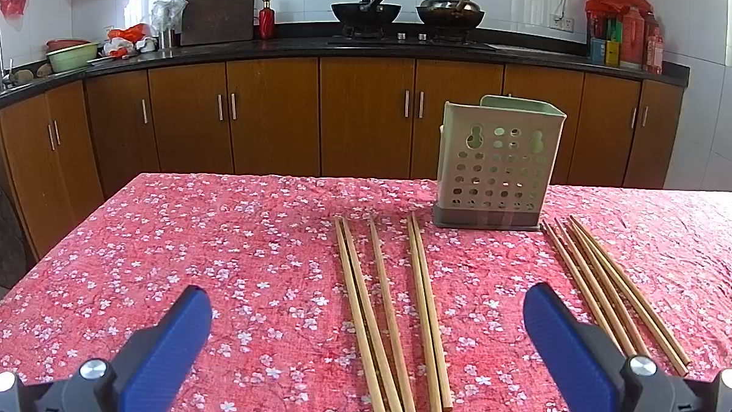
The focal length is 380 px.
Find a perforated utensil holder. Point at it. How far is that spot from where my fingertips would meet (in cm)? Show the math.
Where the fingertips would meet: at (369, 283), depth ~ 13.1 cm
Perforated utensil holder: at (497, 168), depth ~ 38.5 cm
Ahead = object depth - fingertip depth = 38.5 - 13.1 = 25.4 cm
Right of the fingertips ~ 13.6 cm
Down from the fingertips ~ -5.3 cm
Distance = sqrt(ahead**2 + right**2 + down**2) = sqrt(25.4**2 + 13.6**2 + (-5.3)**2) = 29.3 cm
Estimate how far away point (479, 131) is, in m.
0.367
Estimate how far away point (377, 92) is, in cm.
143.1
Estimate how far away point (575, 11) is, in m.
1.817
